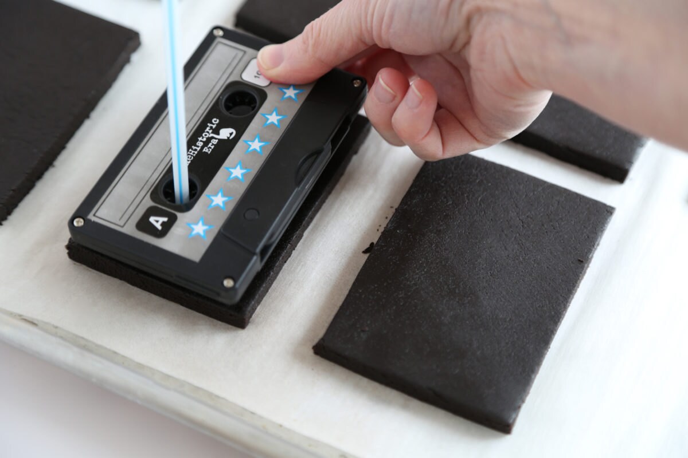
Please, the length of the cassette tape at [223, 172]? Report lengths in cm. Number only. 10.2
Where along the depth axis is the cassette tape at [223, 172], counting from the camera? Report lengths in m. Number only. 0.414
